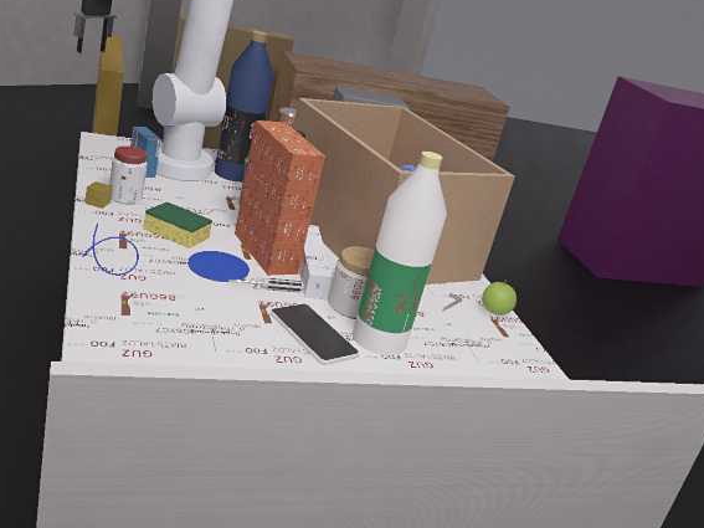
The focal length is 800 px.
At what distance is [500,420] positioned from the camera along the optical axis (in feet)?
2.952

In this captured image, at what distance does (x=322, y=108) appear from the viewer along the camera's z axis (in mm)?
1616

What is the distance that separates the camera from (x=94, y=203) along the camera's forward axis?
56.80 inches

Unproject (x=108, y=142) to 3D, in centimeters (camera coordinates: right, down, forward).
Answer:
(-52.9, -26.5, 174.5)

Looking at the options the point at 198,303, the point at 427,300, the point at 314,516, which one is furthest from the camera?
the point at 427,300

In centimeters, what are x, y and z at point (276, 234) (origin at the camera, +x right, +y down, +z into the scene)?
(-12.6, -5.0, 132.7)

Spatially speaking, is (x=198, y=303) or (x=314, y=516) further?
(x=198, y=303)

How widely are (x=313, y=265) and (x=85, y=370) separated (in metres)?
0.632

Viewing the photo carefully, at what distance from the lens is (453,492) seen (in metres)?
0.936

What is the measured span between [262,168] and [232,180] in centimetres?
35.9

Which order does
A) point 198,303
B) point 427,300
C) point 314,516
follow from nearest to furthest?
point 314,516
point 198,303
point 427,300

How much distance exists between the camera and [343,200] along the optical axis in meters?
1.466

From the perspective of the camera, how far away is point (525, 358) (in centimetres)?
131.0

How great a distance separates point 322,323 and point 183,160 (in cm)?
59.3

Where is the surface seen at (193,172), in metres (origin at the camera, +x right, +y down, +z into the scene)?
(-0.326, -0.189, 1.643)

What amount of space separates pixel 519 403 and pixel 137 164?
87.2cm

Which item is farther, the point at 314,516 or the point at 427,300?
the point at 427,300

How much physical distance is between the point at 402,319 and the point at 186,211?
471 mm

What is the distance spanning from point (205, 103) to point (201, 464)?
957 mm

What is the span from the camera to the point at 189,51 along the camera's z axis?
154.6cm

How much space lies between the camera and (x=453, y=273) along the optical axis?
4.917ft

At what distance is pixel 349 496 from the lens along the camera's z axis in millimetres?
894
